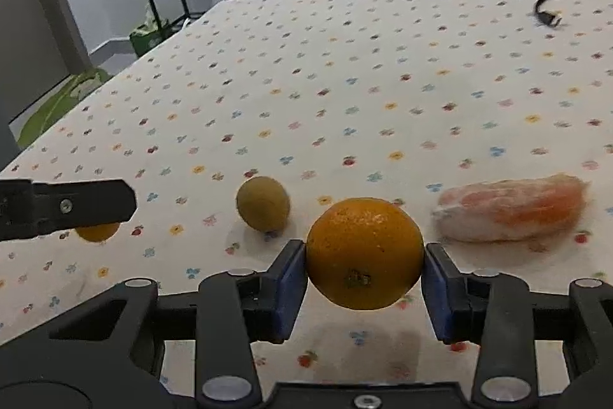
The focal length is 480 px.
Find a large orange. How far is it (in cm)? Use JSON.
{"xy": [364, 254], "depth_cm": 12.4}
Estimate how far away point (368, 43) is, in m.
0.385
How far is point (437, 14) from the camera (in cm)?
41.7
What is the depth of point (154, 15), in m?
1.997
